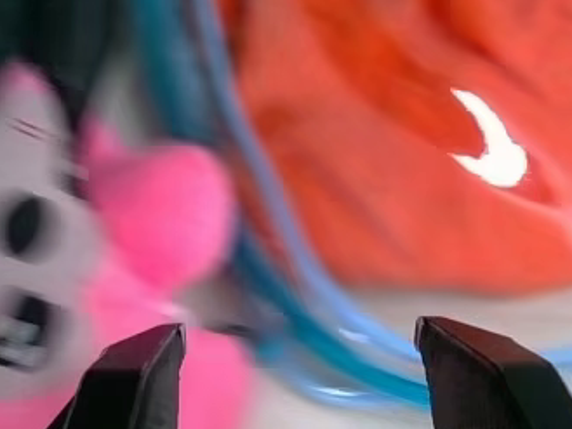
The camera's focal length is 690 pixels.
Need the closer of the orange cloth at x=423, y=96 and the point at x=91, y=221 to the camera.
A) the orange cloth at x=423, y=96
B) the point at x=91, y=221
B
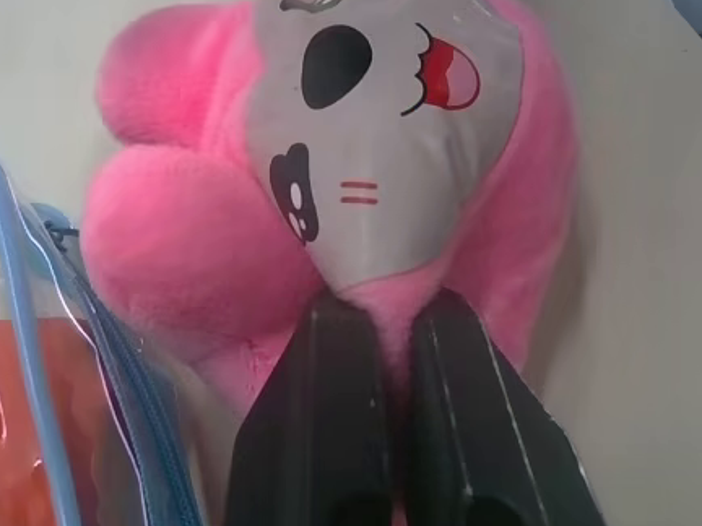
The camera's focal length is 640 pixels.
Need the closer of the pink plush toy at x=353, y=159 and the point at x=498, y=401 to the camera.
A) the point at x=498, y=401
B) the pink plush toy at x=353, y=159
A
